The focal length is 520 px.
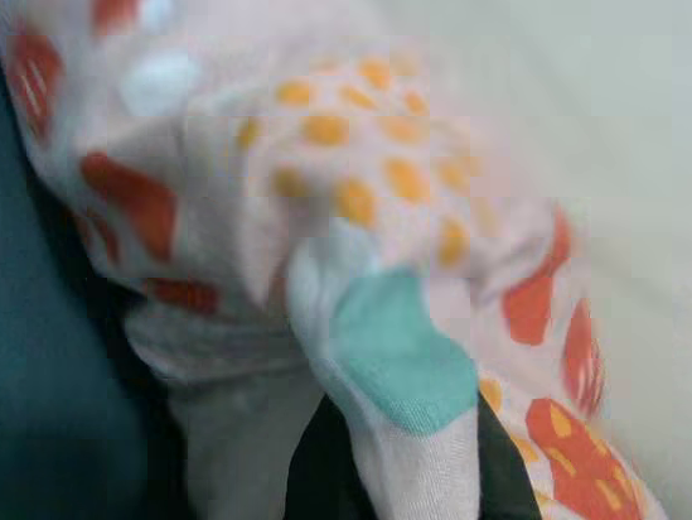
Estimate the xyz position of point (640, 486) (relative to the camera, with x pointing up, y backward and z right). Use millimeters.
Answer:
(-62, -141, 81)

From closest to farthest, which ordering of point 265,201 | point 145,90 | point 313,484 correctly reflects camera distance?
1. point 313,484
2. point 265,201
3. point 145,90

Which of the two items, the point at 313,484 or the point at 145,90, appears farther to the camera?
the point at 145,90

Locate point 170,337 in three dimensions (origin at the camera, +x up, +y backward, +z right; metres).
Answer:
(-0.022, -0.148, -0.049)

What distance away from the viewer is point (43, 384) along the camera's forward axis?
0.174m

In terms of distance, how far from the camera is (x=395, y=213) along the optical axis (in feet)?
0.245

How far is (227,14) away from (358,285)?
10.0 centimetres

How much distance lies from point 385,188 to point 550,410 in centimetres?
8.3

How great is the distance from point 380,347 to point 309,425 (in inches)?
0.61

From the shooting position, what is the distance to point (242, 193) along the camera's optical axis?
89 millimetres

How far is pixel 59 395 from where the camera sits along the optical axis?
179 mm

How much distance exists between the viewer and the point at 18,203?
174mm

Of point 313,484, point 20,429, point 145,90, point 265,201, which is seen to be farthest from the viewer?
point 20,429

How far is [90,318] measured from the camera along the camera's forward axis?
7.00 inches

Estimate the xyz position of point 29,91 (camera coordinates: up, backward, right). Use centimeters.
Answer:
(4.9, -15.5, -9.3)

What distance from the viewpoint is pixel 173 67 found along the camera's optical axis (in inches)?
4.99

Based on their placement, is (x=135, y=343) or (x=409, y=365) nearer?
(x=409, y=365)

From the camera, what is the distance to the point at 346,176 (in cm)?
7.8

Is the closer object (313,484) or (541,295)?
(313,484)

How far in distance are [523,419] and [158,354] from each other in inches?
3.99

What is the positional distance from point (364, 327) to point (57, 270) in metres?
0.145

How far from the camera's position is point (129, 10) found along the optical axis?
13.5 centimetres

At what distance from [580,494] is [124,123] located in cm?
13.7
